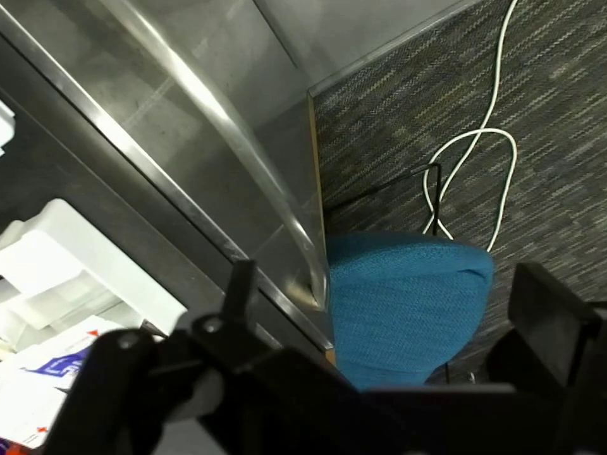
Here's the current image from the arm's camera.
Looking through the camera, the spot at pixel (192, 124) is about 16.2 in away.
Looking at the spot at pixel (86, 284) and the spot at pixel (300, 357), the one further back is the spot at pixel (86, 284).
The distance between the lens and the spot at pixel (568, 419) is 3.0 in.
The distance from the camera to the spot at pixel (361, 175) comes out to 55.6 in.
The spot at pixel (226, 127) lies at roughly 14.8 in from the camera.
